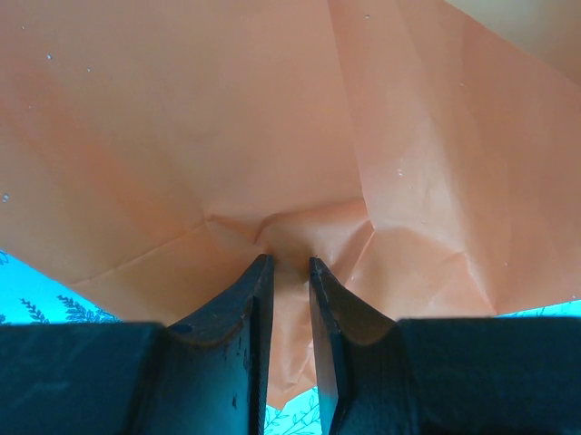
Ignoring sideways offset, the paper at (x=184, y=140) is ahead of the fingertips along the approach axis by 2 cm.
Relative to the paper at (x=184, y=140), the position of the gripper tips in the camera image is lower.
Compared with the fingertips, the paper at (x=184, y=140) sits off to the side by 4 cm to the left.
